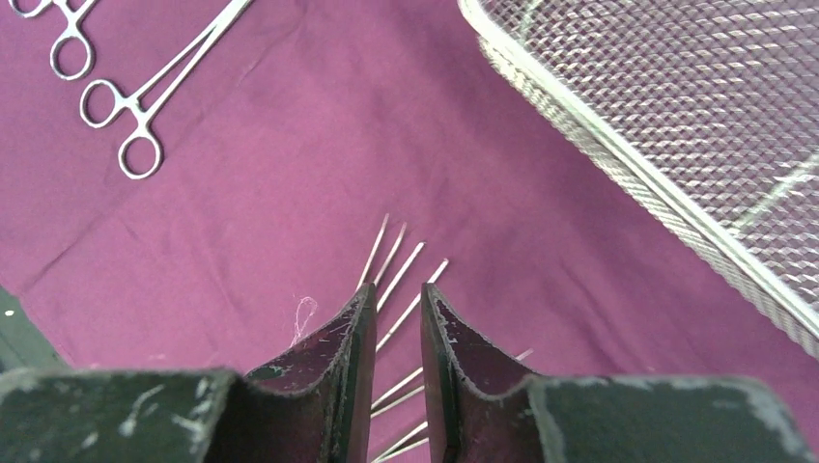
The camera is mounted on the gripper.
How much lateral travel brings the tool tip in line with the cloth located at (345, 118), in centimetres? Left 3.3 cm.
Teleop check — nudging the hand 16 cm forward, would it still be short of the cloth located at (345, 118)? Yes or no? No.
